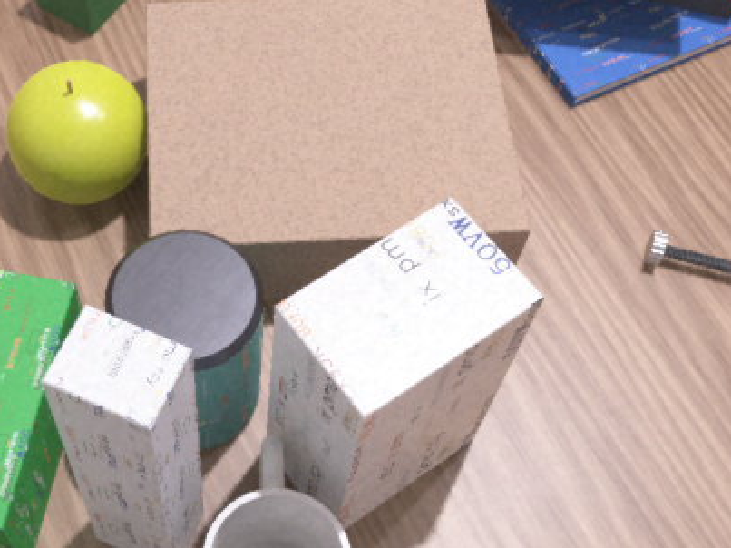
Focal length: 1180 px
Now determine: the spot at pixel (352, 323) or the spot at pixel (477, 37), which is farther from the camera?
A: the spot at pixel (352, 323)
B: the spot at pixel (477, 37)
B
Could you estimate how far the bolt located at (686, 256) is from the camera?
A: 969 mm
B: 691 mm
B
Please report the distance between the lens and the spot at pixel (390, 342).
A: 243 mm
B: 942 mm
C: 479 mm
C
The spot at pixel (24, 162) farther than the spot at pixel (374, 458) by?
A: 110 mm
B: 56 mm
A
Give me the range from the camera to the spot at pixel (383, 474).
A: 1035 mm
B: 306 mm
C: 1903 mm
D: 563 mm
D
Distance between the bolt located at (686, 256) and the spot at pixel (374, 458) please
A: 481 mm
B: 258 mm
B
How far does the spot at pixel (49, 342) lie from the point of view of this shot?
A: 557 mm
B: 388 mm
A
I'm wondering how far the spot at pixel (49, 342) is from the spot at pixel (383, 474).
A: 86 mm
B: 171 mm
B
